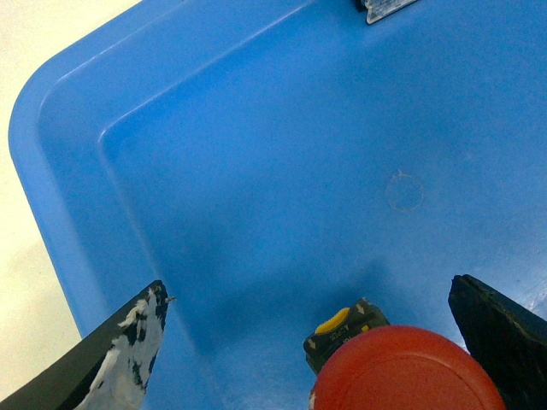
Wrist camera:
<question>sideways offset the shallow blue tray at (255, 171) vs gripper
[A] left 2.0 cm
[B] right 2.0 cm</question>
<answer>A</answer>
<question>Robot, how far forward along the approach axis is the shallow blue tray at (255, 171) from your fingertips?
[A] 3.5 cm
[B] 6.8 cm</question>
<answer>B</answer>
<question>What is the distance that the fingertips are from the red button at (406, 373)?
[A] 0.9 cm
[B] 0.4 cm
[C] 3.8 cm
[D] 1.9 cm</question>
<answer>C</answer>
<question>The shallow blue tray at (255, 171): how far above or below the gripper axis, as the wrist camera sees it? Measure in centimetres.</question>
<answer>Up 0.9 cm</answer>
